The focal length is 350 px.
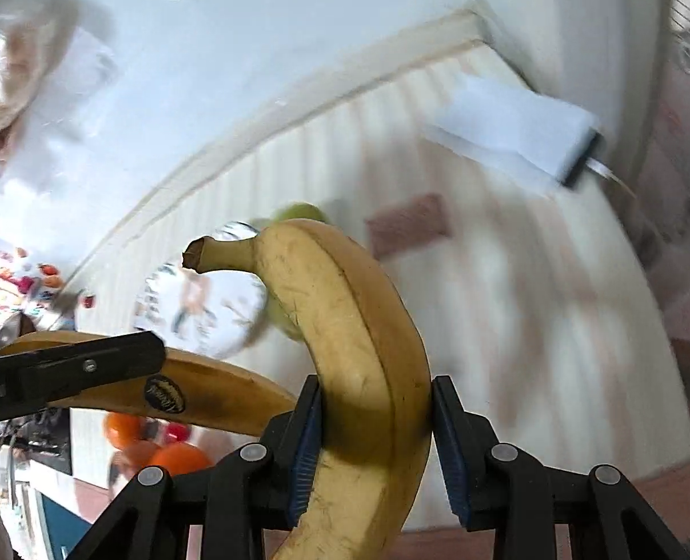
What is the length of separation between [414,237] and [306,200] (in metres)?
0.141

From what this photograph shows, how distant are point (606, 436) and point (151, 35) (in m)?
0.578

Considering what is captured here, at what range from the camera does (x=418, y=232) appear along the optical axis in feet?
0.961

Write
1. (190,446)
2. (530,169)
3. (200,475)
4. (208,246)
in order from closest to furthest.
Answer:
(200,475)
(208,246)
(530,169)
(190,446)

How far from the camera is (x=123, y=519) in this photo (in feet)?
0.163

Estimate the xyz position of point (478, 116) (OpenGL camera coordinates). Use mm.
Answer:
(119, 152, -284)

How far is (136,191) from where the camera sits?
526 mm

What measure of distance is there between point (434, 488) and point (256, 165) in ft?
1.425

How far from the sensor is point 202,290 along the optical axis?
41.1 centimetres

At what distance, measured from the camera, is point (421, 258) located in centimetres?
28.2

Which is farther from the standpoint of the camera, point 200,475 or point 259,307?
point 259,307

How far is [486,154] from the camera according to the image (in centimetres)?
27.9

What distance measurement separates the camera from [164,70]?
347 millimetres

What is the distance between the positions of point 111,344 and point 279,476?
0.304 feet

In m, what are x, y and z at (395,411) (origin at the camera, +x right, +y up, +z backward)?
(0.014, -0.037, -0.094)

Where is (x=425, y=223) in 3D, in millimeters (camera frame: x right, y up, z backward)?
(68, 48, -292)

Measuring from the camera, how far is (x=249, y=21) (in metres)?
0.317

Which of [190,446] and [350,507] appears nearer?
[350,507]

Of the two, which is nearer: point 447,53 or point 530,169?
point 530,169

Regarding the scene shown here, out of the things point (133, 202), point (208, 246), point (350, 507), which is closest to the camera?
point (350, 507)

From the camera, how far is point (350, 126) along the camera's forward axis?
1.284 feet

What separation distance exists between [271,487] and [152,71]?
0.477 m

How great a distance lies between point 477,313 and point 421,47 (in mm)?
335
